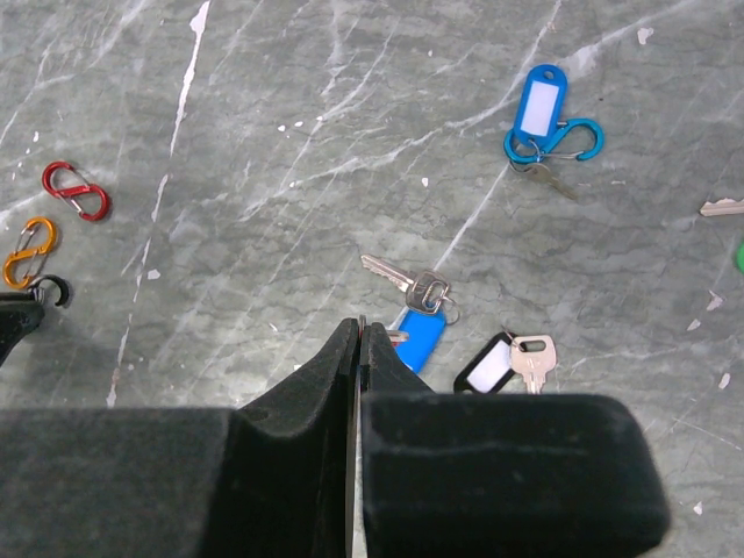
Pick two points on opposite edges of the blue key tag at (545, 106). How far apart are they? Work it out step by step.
Physical span ≈ 2.2 cm
Opposite edges: (521, 100), (560, 111)
Span in the image = √((560 - 521)² + (111 - 100)²) = 41 px
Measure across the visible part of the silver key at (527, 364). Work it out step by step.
Physical span ≈ 2.4 cm
Opposite edges: (511, 366), (555, 363)
Span in the image = √((555 - 511)² + (366 - 363)²) = 44 px
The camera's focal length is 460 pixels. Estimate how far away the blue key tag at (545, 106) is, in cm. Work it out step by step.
Distance from the camera = focal length · physical span / span in the image = 460 · 2.2 / 41 = 24.7 cm
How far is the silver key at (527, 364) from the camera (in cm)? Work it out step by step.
Distance from the camera = focal length · physical span / span in the image = 460 · 2.4 / 44 = 25.1 cm
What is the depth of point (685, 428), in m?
0.23
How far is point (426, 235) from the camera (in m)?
0.26
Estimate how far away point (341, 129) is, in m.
0.27
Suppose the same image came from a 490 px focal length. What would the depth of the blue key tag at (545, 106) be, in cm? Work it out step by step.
Distance from the camera = focal length · physical span / span in the image = 490 · 2.2 / 41 = 26.3 cm
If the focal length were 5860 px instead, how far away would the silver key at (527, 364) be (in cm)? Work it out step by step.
Distance from the camera = focal length · physical span / span in the image = 5860 · 2.4 / 44 = 319.6 cm
